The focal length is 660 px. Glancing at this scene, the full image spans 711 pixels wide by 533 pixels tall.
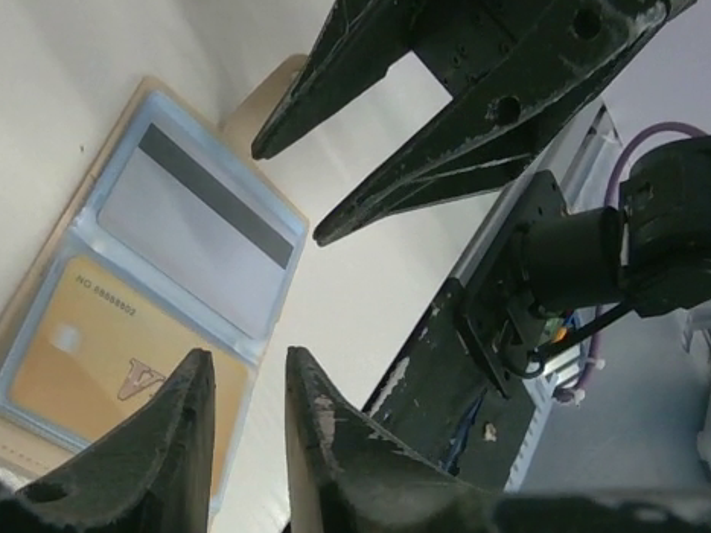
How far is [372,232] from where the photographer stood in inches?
14.11

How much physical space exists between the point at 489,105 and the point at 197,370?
12.6cm

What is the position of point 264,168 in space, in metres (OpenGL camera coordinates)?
(-0.043, 0.045, -0.302)

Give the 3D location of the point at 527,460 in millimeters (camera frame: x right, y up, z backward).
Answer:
(107, -123, -433)

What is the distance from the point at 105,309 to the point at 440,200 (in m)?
0.128

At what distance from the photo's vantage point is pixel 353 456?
0.280 ft

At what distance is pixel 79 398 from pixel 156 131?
10.7cm

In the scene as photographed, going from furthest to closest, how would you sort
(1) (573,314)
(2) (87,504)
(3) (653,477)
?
1. (3) (653,477)
2. (1) (573,314)
3. (2) (87,504)

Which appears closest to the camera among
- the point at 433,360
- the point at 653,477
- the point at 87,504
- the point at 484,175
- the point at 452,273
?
the point at 87,504

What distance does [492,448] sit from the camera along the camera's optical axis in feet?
1.313

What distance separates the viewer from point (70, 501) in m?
0.064

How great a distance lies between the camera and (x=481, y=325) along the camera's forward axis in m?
0.410

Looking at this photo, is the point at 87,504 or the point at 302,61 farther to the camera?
the point at 302,61

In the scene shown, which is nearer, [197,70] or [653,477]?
[197,70]

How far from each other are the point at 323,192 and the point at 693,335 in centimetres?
58.7

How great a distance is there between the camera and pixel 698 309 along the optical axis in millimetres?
772

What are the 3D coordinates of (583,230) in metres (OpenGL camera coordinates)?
(0.139, 0.022, -0.432)

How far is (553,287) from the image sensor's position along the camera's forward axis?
1.452ft

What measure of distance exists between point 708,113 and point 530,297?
35.6 centimetres

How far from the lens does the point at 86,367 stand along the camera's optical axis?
20.4cm

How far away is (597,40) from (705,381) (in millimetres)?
691

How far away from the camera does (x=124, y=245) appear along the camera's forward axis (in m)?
0.229

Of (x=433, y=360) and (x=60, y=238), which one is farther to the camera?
(x=433, y=360)
